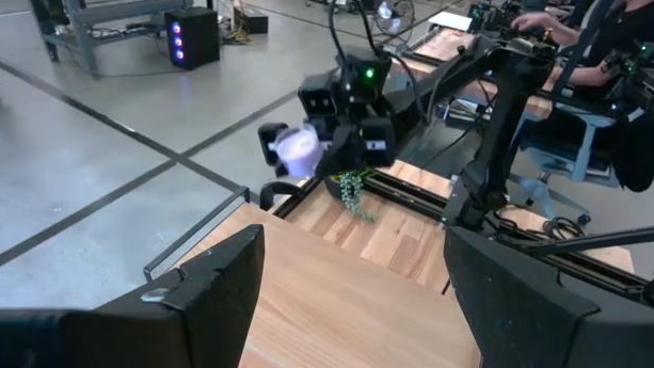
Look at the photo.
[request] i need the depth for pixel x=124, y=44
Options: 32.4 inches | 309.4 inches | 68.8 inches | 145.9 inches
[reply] 145.9 inches
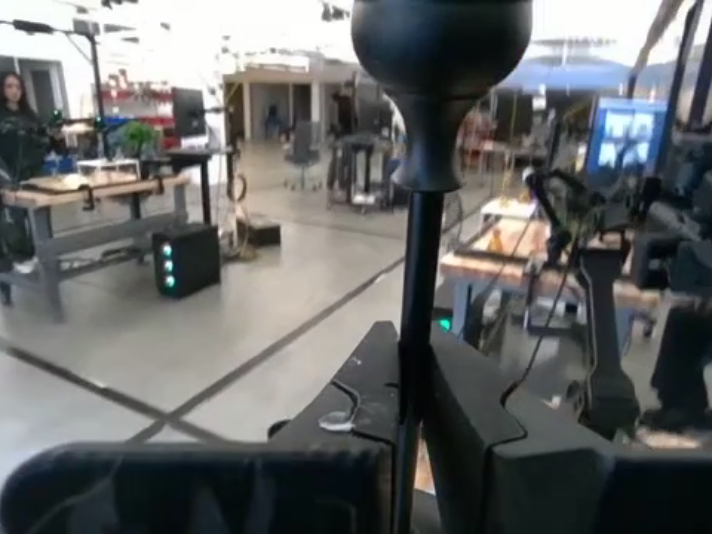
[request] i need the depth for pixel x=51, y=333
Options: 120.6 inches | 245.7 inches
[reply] 120.6 inches
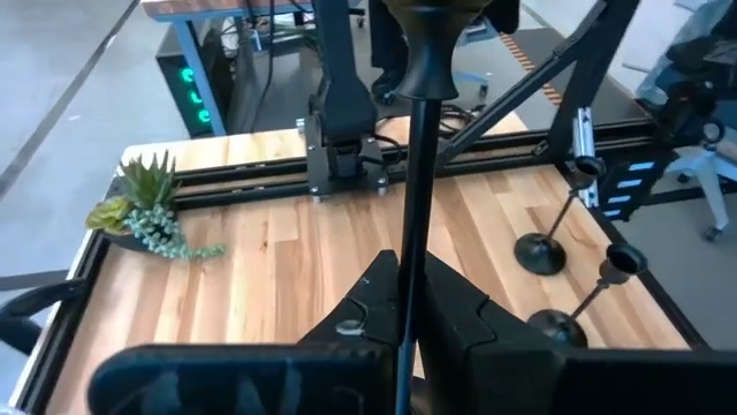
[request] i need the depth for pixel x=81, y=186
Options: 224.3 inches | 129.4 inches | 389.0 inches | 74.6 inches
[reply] 74.6 inches
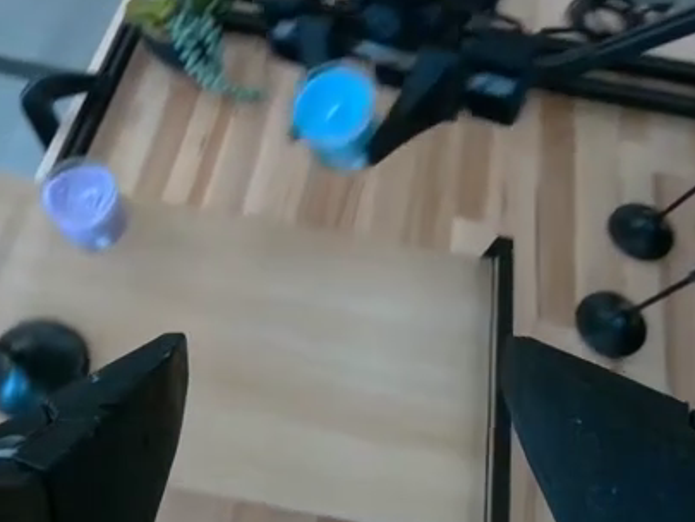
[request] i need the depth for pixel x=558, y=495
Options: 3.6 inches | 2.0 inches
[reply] 3.6 inches
